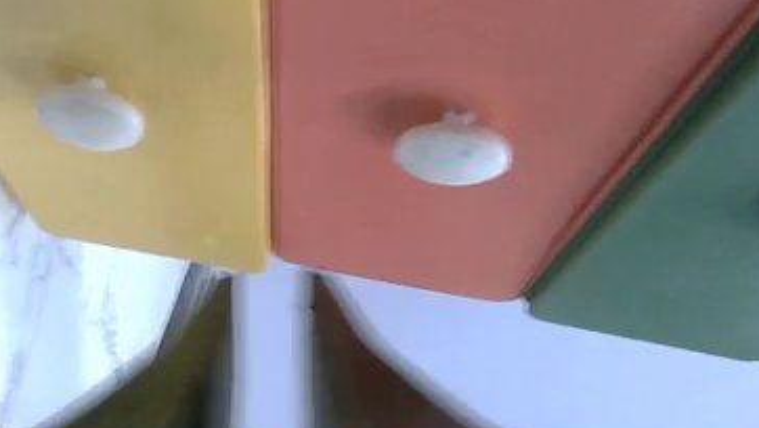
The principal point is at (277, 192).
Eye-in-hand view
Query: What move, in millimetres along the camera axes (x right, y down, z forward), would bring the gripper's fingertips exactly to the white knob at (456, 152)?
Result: 34, -26, 0
